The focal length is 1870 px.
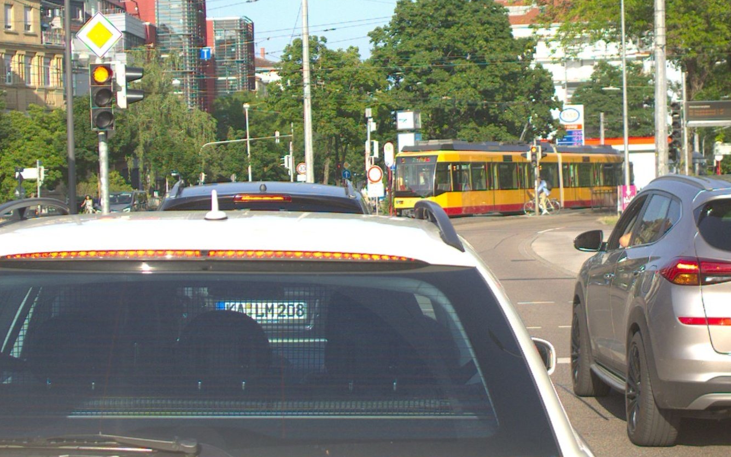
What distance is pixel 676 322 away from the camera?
10.7 meters

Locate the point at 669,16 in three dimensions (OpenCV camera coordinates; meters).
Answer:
(12.11, -8.41, 74.87)

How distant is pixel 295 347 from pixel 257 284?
0.36 m

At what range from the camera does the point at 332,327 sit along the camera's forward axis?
3.64 m

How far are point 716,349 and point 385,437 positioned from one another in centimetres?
732

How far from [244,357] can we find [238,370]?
12 centimetres

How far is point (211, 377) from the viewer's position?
3.51 meters

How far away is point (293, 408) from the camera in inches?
138

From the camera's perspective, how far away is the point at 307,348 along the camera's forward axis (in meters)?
3.52

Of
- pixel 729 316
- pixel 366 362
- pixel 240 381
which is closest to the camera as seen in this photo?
pixel 366 362

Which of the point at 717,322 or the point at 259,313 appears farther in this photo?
the point at 717,322

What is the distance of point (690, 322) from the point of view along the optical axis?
10.5 metres

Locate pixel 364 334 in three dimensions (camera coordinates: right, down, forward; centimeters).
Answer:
(0, 20, 360)

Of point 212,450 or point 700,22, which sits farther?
point 700,22

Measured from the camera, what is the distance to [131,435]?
3.26 metres

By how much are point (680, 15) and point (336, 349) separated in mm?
64338

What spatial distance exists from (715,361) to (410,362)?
23.7 ft

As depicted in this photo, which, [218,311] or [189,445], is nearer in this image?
[189,445]

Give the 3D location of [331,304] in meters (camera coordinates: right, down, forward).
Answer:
(-0.07, 0.15, 3.70)

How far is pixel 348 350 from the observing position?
369cm

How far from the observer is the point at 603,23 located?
227 feet

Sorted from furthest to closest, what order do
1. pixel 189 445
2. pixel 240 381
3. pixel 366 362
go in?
pixel 240 381
pixel 366 362
pixel 189 445

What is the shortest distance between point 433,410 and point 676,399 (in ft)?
24.2
